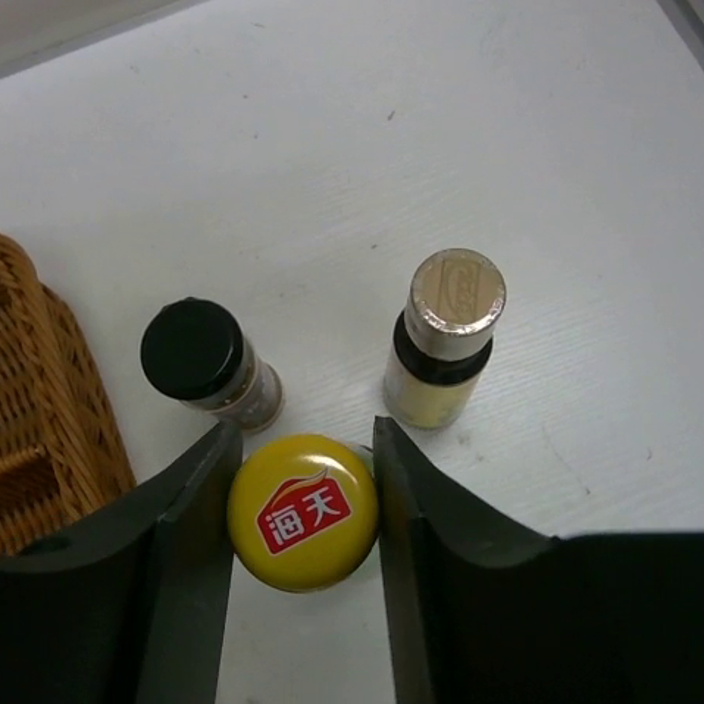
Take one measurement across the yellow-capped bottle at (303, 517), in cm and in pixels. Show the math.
Actual size ≈ 3.1 cm
Opposite edges: (303, 434), (303, 591)
Size in pixels = 591 − 434 = 157 px
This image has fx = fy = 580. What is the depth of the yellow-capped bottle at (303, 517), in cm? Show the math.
Depth = focal length × actual size ÷ size in pixels = 580 × 3.1 ÷ 157 = 11.5 cm
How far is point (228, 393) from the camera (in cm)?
23.4
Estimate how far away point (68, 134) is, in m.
0.382
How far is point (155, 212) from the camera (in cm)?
36.1
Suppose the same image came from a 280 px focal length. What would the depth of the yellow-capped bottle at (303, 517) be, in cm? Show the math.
Depth = focal length × actual size ÷ size in pixels = 280 × 3.1 ÷ 157 = 5.5 cm
